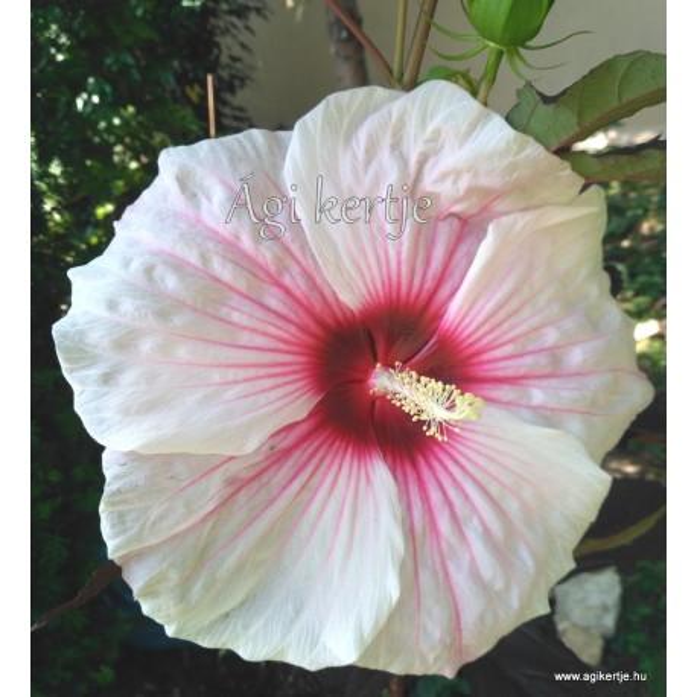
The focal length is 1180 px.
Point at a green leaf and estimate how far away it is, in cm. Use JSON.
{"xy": [591, 101], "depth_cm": 41.8}
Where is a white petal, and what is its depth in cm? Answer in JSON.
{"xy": [198, 311], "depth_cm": 39.1}
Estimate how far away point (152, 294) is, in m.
0.388
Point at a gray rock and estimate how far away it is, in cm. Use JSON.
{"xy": [588, 612], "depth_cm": 89.5}
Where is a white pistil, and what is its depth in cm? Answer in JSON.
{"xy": [426, 399], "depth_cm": 41.0}
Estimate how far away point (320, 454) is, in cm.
41.9
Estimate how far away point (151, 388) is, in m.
0.385
